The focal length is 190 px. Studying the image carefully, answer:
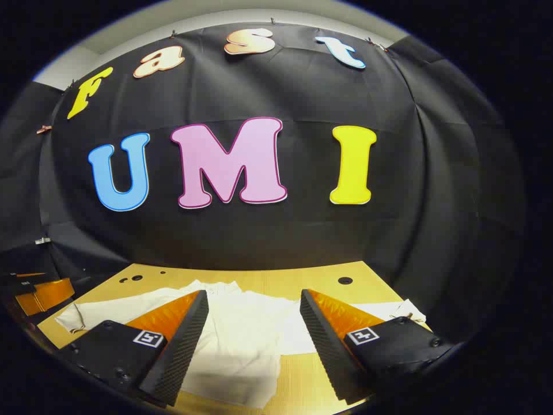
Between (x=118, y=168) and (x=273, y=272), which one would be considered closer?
(x=118, y=168)

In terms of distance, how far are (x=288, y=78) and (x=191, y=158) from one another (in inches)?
17.10

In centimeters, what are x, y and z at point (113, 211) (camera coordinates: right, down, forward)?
(-62.4, 1.2, 50.7)

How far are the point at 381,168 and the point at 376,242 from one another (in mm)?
334

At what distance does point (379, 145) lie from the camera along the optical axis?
556 millimetres

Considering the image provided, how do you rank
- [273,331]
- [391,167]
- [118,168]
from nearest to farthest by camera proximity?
[273,331], [118,168], [391,167]

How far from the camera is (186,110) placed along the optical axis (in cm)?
45.6

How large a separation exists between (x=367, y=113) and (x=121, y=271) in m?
1.259

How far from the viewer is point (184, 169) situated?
1.663 ft

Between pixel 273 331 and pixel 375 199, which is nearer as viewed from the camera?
pixel 273 331

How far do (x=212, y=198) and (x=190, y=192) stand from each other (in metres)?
0.074

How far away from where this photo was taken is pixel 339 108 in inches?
19.89

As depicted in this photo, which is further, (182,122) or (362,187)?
(362,187)

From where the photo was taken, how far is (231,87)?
44.9 centimetres

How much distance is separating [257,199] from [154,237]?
43.3 cm

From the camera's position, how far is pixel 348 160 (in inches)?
22.09

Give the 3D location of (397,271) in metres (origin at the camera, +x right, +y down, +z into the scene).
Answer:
(0.562, 0.316, 0.661)

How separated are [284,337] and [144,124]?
810 mm

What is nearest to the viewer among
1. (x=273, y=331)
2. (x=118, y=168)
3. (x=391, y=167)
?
(x=273, y=331)

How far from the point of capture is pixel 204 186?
1.756ft

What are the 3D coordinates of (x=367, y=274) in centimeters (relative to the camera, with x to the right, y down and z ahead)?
(34.4, 27.0, 57.8)

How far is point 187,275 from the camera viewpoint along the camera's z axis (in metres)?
0.628

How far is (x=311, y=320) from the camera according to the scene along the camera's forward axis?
0.352 feet
